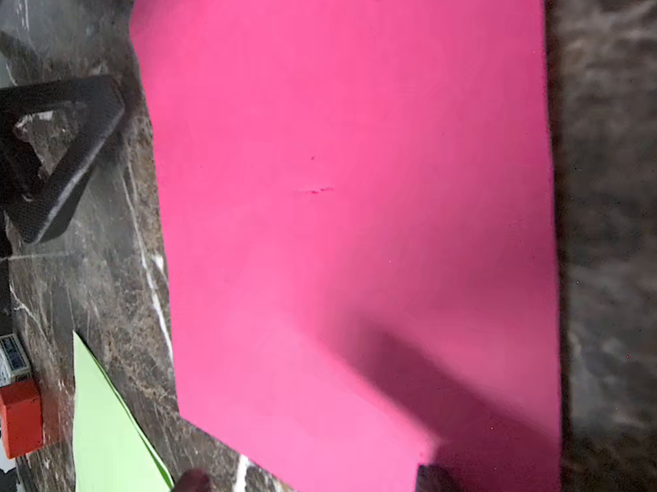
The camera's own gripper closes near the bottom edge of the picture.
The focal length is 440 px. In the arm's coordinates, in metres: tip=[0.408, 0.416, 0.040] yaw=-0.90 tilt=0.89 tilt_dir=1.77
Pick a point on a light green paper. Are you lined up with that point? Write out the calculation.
Light green paper: at (123, 477)
Spot straight below the gripper: (370, 448)
Error right in the image ≈ -0.175 m
Error up in the image ≈ -0.091 m
Image right, in the arm's axes = (cos(yaw), sin(yaw)) = (cos(-0.90), sin(-0.90)) = (0.622, -0.783)
Image up, in the arm's axes = (-sin(yaw), cos(yaw)) = (0.783, 0.622)
Move = error right * image right + error up * image up = -0.175 * (0.622, -0.783) + (-0.091) * (0.783, 0.622) = (-0.180, 0.080) m
Target = tip + move = (0.408, 0.416) + (-0.180, 0.080) = (0.228, 0.496) m
Distance to move = sqrt((-0.180)^2 + 0.080^2) = 0.197 m
Lined up (within 0.02 m)? 0.197 >= 0.02, so no
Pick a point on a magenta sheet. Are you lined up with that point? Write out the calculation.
Magenta sheet: at (338, 13)
Spot straight below the gripper: (370, 448)
Error right in the image ≈ -0.008 m
Error up in the image ≈ 0.097 m
Image right, in the arm's axes = (cos(yaw), sin(yaw)) = (cos(-0.90), sin(-0.90)) = (0.622, -0.783)
Image up, in the arm's axes = (-sin(yaw), cos(yaw)) = (0.783, 0.622)
Move = error right * image right + error up * image up = -0.008 * (0.622, -0.783) + 0.097 * (0.783, 0.622) = (0.071, 0.067) m
Target = tip + move = (0.408, 0.416) + (0.071, 0.067) = (0.479, 0.483) m
Distance to move = sqrt(0.071^2 + 0.067^2) = 0.098 m
Lined up (within 0.02 m)? 0.098 >= 0.02, so no
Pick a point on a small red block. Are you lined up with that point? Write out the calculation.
Small red block: at (17, 397)
Spot straight below the gripper: (370, 448)
Error right in the image ≈ -0.394 m
Error up in the image ≈ -0.121 m (as if seen from straight overhead; perspective puts the point's pixel above the landing spot)
Image right, in the arm's axes = (cos(yaw), sin(yaw)) = (cos(-0.90), sin(-0.90)) = (0.622, -0.783)
Image up, in the arm's axes = (-sin(yaw), cos(yaw)) = (0.783, 0.622)
Move = error right * image right + error up * image up = -0.394 * (0.622, -0.783) + (-0.121) * (0.783, 0.622) = (-0.340, 0.233) m
Target = tip + move = (0.408, 0.416) + (-0.340, 0.233) = (0.068, 0.649) m
Distance to move = sqrt((-0.340)^2 + 0.233^2) = 0.412 m
Lined up (within 0.02 m)? 0.412 >= 0.02, so no
